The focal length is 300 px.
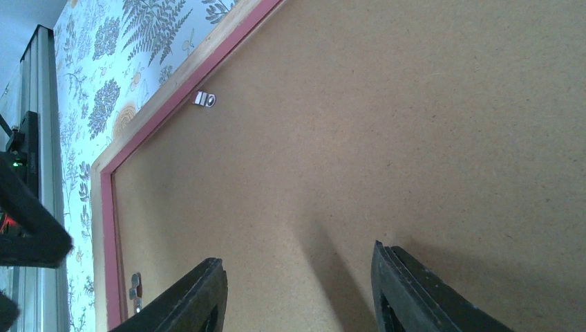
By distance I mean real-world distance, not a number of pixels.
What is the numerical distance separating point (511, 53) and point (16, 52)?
0.728 meters

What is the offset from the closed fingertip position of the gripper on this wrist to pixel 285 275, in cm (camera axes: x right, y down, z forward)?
(-0.6, 1.1, 2.9)

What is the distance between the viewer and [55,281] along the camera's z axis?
10.64 inches

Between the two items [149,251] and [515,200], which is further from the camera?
[149,251]

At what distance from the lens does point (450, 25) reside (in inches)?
4.33

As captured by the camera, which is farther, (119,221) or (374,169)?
(119,221)

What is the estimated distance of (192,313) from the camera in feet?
0.229

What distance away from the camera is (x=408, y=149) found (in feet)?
0.359

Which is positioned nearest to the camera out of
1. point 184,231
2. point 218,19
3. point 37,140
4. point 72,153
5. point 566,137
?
point 566,137

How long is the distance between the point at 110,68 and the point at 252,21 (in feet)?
0.706

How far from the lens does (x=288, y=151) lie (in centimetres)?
13.6

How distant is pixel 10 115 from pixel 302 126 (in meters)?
0.589

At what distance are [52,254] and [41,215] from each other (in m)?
0.019

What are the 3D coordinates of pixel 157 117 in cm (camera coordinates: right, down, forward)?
(-8.8, -3.3, 19.1)

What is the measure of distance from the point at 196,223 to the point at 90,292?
0.141 metres

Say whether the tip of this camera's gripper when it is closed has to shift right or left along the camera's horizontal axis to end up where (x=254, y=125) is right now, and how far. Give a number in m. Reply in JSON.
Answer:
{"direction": "left", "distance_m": 0.022}

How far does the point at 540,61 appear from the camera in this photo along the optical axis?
0.302 ft

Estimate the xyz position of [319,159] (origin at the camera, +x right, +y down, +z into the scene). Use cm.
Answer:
(1.1, -0.4, 12.7)

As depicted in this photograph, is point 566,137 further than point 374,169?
No

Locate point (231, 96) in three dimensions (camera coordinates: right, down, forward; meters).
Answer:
(-0.035, -0.040, 0.164)

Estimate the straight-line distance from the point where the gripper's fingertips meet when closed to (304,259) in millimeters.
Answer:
26

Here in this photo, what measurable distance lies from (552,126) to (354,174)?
0.063 m

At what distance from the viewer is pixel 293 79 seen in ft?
0.472

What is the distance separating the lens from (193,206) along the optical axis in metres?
0.164

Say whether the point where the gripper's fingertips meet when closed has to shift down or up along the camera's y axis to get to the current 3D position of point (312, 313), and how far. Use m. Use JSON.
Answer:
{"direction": "down", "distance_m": 0.022}

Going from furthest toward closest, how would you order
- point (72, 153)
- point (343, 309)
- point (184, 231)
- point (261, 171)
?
point (72, 153) > point (184, 231) > point (261, 171) > point (343, 309)

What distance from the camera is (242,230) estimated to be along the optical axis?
0.141 m
